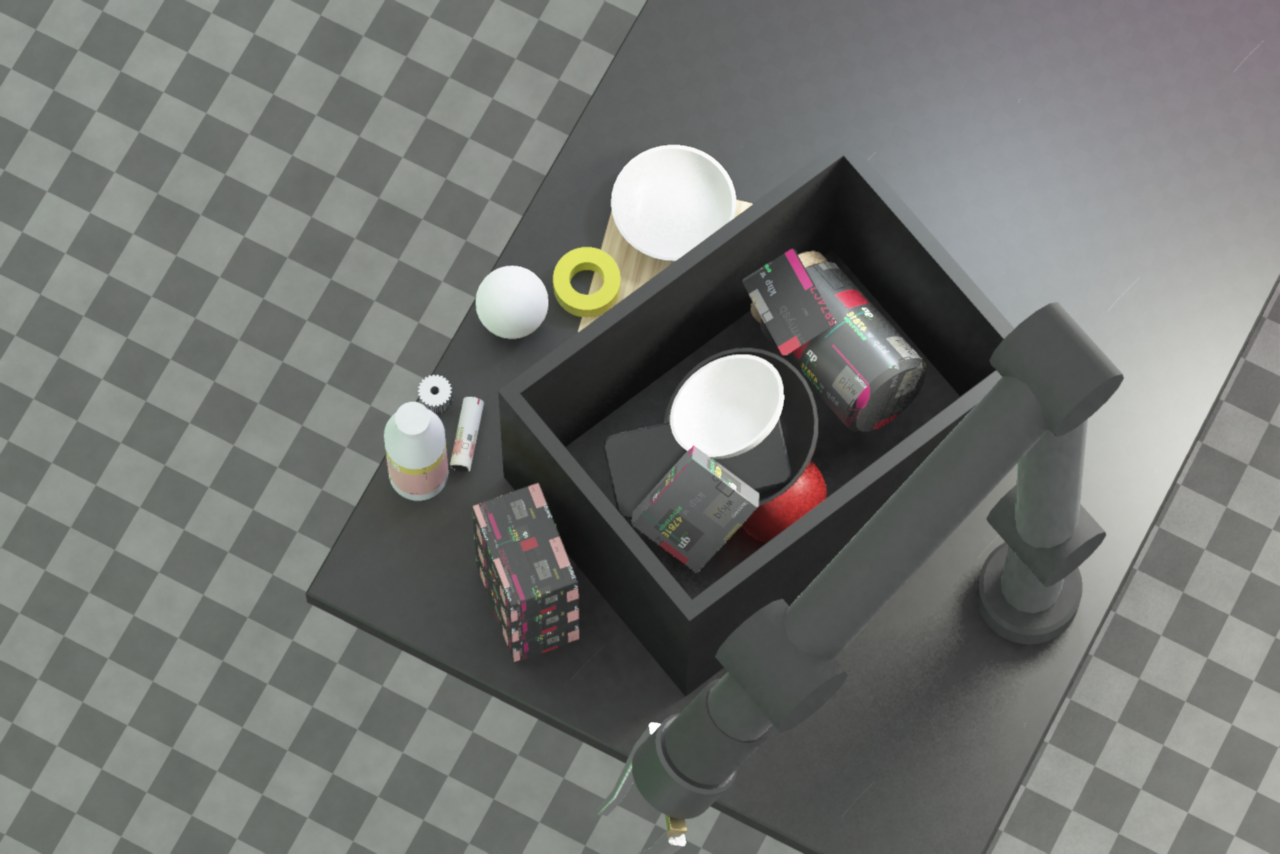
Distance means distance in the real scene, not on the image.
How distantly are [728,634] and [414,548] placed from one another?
310 millimetres

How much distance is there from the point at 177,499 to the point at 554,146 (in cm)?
57.8

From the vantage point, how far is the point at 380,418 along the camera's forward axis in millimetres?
5205

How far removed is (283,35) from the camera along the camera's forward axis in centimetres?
535.9

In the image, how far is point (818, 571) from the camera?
416.8 centimetres

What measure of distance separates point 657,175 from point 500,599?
464 millimetres

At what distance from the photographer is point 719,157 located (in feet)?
14.383

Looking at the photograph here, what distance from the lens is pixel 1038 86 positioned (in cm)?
441.0

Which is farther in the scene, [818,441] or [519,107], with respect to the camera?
[519,107]

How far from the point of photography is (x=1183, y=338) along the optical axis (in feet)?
14.195

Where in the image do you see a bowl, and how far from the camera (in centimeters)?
[728,406], 414.3 centimeters

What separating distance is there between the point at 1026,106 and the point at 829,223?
0.820 ft

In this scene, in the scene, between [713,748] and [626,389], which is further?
[626,389]

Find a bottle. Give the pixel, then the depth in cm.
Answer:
(416, 452), 416.8 cm

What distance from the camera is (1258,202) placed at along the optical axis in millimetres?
4372

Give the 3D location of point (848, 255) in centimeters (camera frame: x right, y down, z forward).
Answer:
(18.7, -15.4, 432.0)

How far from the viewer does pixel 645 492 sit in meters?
4.148

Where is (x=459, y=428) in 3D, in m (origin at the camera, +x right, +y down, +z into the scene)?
(-0.161, 0.001, 4.277)

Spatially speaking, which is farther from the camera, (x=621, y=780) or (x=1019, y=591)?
(x=1019, y=591)
